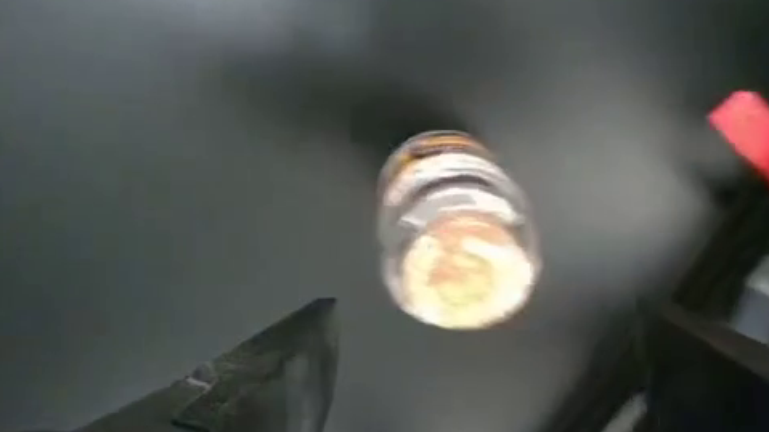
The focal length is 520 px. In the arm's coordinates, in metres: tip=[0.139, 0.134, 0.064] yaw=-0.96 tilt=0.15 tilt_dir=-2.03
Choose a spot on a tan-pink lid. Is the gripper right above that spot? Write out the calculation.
Tan-pink lid: at (456, 232)
Spot straight below the gripper: (490, 282)
Error right in the picture ≈ -0.007 m
Error up in the picture ≈ 0.012 m
Picture right, in the arm's axes = (cos(yaw), sin(yaw)) = (cos(-0.96), sin(-0.96)) = (0.574, -0.819)
Picture up, in the arm's axes = (-sin(yaw), cos(yaw)) = (0.819, 0.574)
Move = error right × picture right + error up × picture up = -0.007 × (0.574, -0.819) + 0.012 × (0.819, 0.574) = (0.006, 0.013) m
Goal = tip + move = (0.139, 0.134) + (0.006, 0.013) = (0.145, 0.147) m
Distance to move = √(0.006² + 0.013²) = 0.014 m
Lined up (within 0.02 m)? 0.014 < 0.02, so yes
